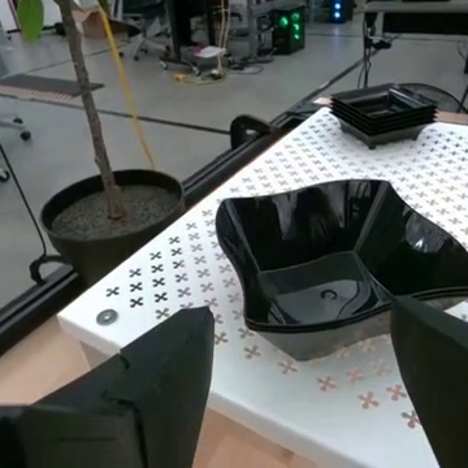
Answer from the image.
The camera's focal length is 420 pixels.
the glossy black mini shaped plate at <329, 246> lateral offset from jaws ... 1.0 inches right
the glossy black mini shaped plate at <329, 246> forward offset from fingertips along the gripper's axis ... 4.3 inches
